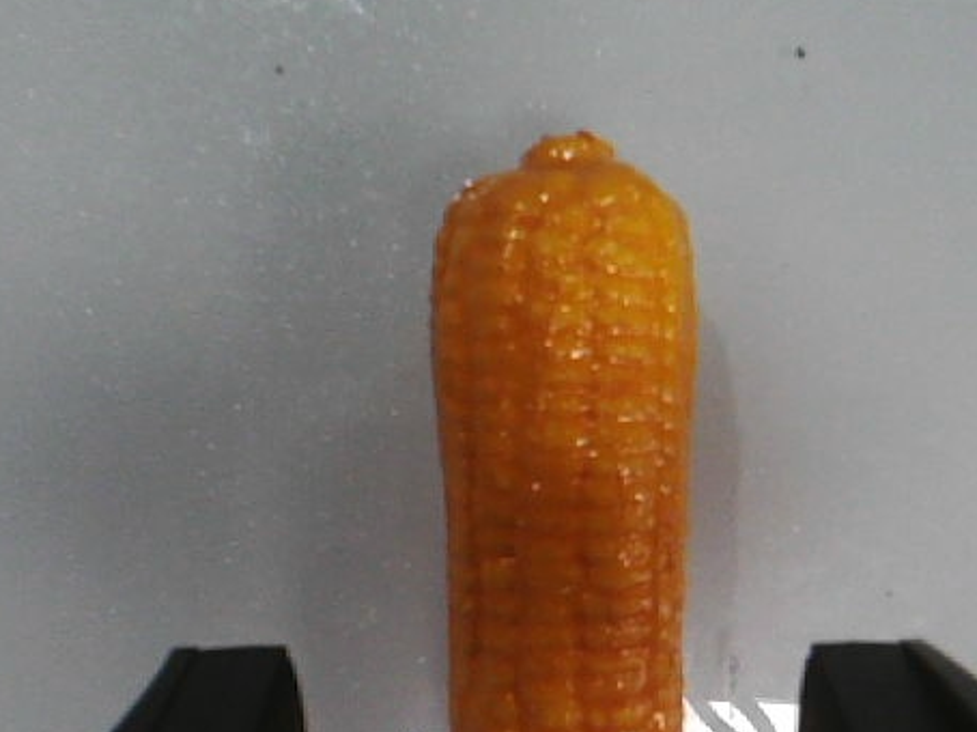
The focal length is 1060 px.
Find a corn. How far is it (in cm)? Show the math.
Pixel: (562, 278)
Edge pixels: (448, 555), (683, 555)
Size in the image = 683 − 448 = 235 px
Actual size ≈ 3.7 cm
Depth = focal length × actual size ÷ size in the image = 1060 × 3.7 ÷ 235 = 16.7 cm
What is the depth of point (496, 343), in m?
0.160
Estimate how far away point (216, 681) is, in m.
0.106
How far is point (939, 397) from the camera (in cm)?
20.4
